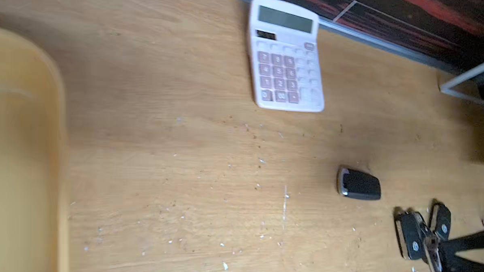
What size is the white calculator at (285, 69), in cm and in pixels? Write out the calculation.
True span ~ 15.6 cm
Edges: (281, 1), (288, 110)
Span in the image = sqrt((288 - 281)**2 + (110 - 1)**2) = 109 px
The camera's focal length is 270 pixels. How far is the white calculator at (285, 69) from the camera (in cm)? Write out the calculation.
Depth = focal length * true span / span in the image = 270 * 15.6 / 109 = 38.6 cm
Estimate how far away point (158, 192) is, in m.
0.289
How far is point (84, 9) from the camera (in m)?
0.312
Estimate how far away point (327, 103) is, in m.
0.450
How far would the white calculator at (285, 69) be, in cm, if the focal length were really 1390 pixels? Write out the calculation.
Depth = focal length * true span / span in the image = 1390 * 15.6 / 109 = 198.9 cm
